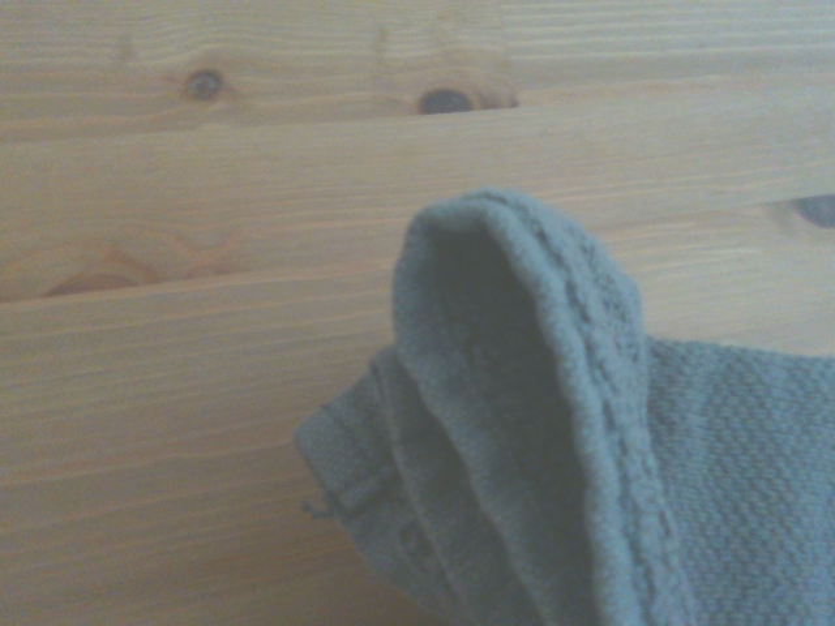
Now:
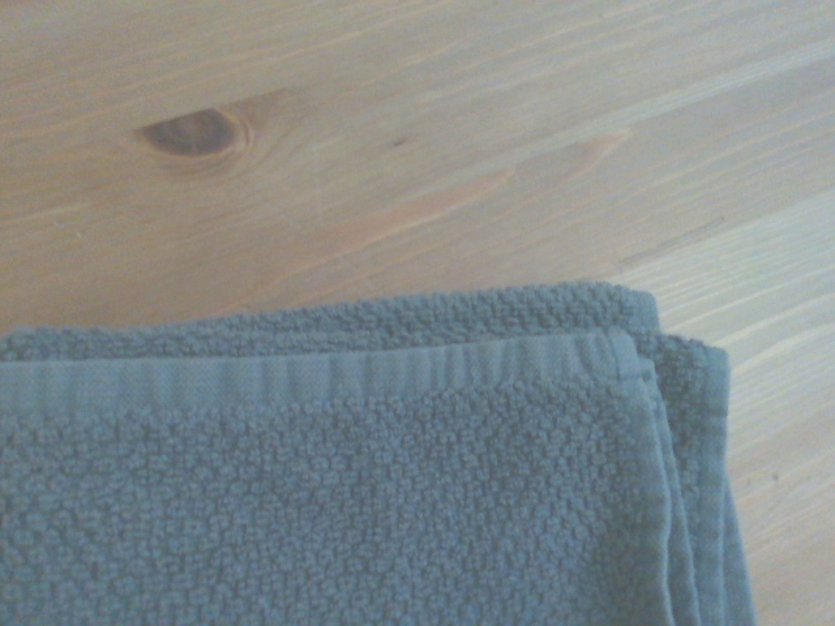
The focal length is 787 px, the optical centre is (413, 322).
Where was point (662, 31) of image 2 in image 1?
out of view
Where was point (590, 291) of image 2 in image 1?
out of view
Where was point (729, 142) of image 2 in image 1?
out of view
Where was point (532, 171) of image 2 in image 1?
out of view
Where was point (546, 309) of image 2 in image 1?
out of view
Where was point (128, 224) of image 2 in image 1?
[787, 269]
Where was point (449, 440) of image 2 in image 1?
out of view
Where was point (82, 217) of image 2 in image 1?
[759, 257]
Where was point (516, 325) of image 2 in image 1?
out of view
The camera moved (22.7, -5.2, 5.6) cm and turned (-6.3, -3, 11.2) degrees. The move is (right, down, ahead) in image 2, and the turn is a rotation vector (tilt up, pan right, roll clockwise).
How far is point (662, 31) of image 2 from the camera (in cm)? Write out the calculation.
In image 1: out of view, so can't triangulate
Estimated depth ≈ 27.7 cm
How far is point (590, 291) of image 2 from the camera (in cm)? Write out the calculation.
In image 1: out of view, so can't triangulate
Estimated depth ≈ 24.5 cm
